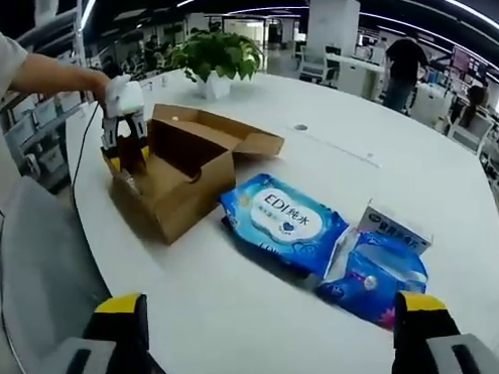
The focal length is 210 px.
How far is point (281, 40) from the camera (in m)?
4.58
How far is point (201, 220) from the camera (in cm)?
33.7
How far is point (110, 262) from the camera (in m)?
0.27
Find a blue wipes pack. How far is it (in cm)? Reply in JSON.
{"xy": [270, 213], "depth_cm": 30.2}
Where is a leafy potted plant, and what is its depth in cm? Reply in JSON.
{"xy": [210, 56], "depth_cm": 62.3}
